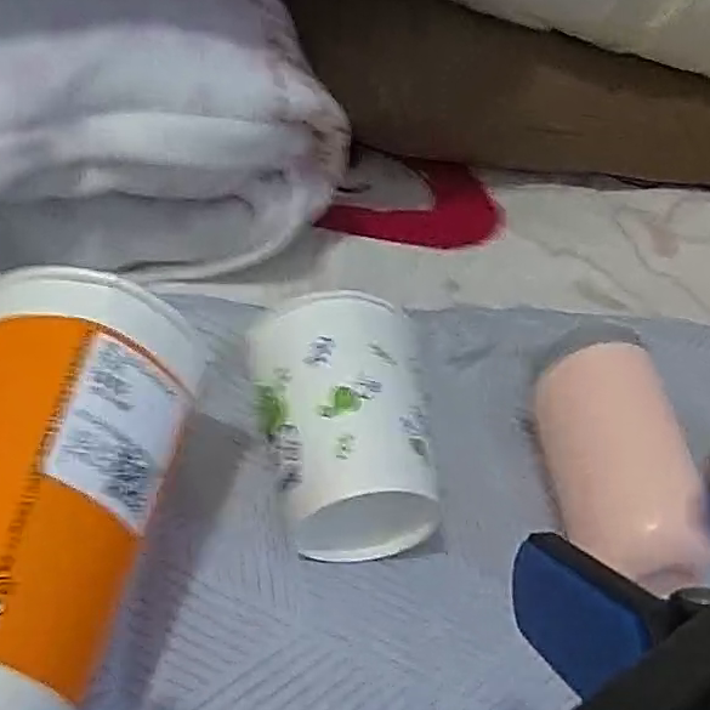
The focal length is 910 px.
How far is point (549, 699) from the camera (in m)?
0.301
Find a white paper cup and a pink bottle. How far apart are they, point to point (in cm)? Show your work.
White paper cup: at (333, 365), depth ≈ 31.8 cm
Pink bottle: at (629, 492), depth ≈ 32.1 cm
Offset in the image plane ≈ 12.8 cm
Depth offset = 32.1 − 31.8 = 0.3 cm
Straight-line distance = √(offset in the image plane² + depth offset²) = √(12.8² + 0.3²) = 12.8 cm
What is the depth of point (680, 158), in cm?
63.3
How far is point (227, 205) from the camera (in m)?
0.417
